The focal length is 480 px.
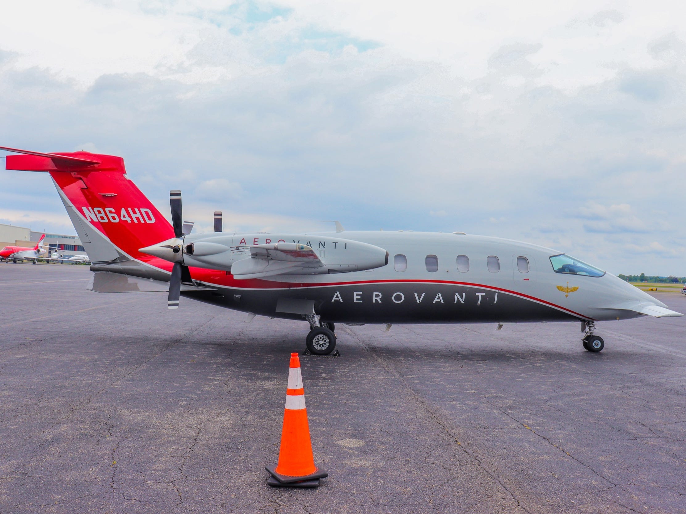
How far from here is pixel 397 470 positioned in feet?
16.5

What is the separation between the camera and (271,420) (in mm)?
6538

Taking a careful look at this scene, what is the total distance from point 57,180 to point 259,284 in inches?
247

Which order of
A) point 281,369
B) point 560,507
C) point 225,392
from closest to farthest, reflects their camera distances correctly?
point 560,507, point 225,392, point 281,369

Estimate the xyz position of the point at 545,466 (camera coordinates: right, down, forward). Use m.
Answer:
(2.23, 2.30, 5.23)

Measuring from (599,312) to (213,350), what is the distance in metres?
10.6

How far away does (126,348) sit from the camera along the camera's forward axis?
1208cm

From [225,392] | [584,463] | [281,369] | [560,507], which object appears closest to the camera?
[560,507]

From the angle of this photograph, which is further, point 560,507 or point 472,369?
point 472,369

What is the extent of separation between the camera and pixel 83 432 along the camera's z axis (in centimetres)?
593

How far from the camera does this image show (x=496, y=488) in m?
4.64

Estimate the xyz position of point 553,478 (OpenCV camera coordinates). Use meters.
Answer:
(2.17, 2.29, 4.92)

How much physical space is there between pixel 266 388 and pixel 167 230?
22.6ft

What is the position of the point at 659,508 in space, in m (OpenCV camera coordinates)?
(2.89, 2.30, 4.34)

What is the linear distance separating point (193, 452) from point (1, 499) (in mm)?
1776

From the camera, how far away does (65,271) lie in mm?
66562

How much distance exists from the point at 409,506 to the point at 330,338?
758 cm

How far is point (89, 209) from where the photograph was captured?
12844mm

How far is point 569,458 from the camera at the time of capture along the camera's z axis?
5476mm

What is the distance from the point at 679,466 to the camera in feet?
17.6

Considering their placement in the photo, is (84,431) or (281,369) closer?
(84,431)

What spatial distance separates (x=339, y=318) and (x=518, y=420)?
639 centimetres

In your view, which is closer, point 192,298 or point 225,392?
point 225,392
